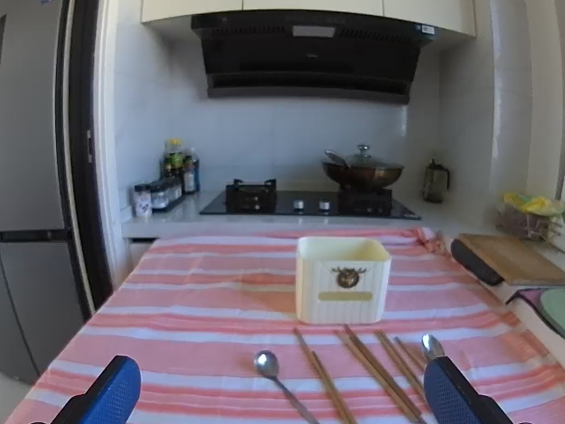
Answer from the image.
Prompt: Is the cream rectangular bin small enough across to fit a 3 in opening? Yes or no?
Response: No

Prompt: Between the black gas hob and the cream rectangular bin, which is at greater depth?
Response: The black gas hob

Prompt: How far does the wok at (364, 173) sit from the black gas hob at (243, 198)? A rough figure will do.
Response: 18 in

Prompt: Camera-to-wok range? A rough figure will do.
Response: 44 in

